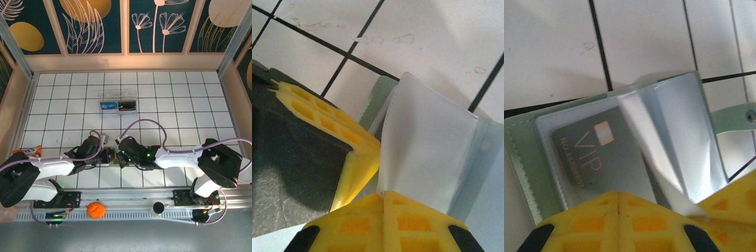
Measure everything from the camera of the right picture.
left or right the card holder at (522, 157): left
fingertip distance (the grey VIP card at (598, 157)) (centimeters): 2
